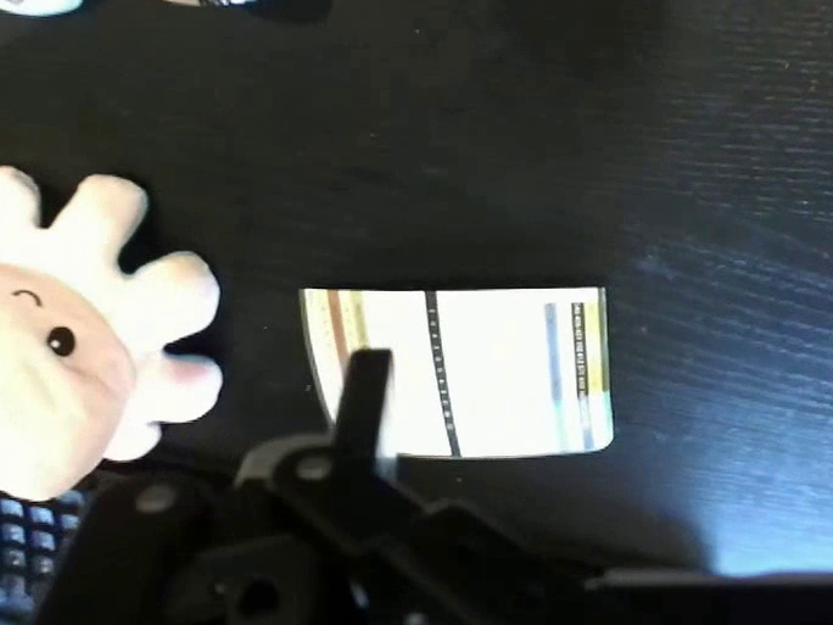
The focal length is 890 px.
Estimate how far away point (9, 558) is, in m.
0.539
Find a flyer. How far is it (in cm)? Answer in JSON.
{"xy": [499, 370], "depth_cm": 43.8}
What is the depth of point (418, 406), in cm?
45.9
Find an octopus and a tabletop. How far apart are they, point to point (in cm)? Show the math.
Octopus: at (10, 378), depth ≈ 38.6 cm
Tabletop: at (516, 98), depth ≈ 38.1 cm
Difference in the image plane ≈ 24.9 cm
Depth difference = 38.6 - 38.1 = 0.5 cm
Total distance = sqrt(difference in the image plane^2 + depth difference^2) = sqrt(24.9^2 + 0.5^2) = 24.9 cm
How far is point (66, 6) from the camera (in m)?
0.386
